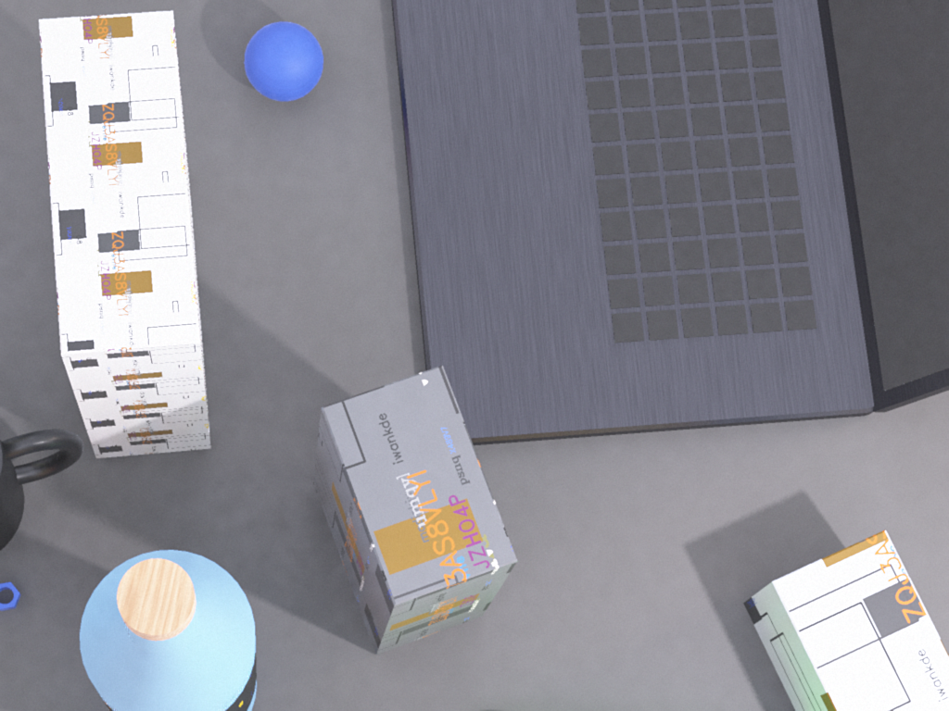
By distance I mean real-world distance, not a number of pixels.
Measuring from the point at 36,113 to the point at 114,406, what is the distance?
227 mm

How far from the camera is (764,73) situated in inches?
50.87

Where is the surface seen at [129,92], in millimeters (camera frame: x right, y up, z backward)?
(-154, 118, -1039)

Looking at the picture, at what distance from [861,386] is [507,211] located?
213mm

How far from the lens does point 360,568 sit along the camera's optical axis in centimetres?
112.9

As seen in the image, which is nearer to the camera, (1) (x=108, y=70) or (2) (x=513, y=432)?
(1) (x=108, y=70)

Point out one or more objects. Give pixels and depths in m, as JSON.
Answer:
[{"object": "box", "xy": [410, 509], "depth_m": 1.046}, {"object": "ball", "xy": [284, 61], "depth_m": 1.239}]

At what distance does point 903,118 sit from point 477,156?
229mm

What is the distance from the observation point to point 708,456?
1248 mm

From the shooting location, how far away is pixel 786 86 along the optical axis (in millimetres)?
1292

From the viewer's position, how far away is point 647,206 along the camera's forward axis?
126.7 centimetres

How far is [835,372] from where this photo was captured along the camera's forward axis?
125.3 centimetres

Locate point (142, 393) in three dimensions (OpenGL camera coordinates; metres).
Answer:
(-0.156, -0.018, -1.092)

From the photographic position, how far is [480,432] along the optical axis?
4.028 ft

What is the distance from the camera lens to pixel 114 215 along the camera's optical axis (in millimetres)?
1025

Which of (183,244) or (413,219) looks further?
(413,219)

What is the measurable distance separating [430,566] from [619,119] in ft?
1.122
